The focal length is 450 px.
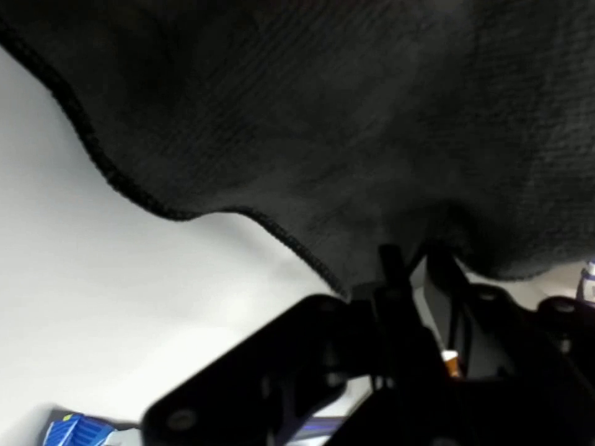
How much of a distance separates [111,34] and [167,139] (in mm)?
30

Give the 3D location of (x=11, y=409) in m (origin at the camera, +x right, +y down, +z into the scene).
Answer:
(-0.136, 0.089, 0.226)

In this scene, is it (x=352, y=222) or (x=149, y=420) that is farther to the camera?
(x=352, y=222)

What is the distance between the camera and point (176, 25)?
0.413ft

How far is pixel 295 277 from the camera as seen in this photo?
0.212m

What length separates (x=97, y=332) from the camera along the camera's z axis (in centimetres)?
20.7

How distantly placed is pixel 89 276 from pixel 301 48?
0.428ft

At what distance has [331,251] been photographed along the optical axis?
17.1 centimetres

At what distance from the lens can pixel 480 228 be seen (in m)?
0.140

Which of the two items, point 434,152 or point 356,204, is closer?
point 434,152

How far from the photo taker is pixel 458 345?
0.426ft

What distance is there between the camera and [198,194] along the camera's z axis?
143 millimetres

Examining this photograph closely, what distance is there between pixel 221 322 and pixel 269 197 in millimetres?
90

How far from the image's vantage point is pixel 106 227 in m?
0.176

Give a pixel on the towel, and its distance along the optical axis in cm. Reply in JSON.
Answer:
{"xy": [331, 135], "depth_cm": 13.6}

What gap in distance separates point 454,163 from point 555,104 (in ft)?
0.112

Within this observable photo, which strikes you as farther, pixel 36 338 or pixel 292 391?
pixel 36 338

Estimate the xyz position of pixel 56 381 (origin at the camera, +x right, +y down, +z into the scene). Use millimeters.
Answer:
(-112, 74, 221)
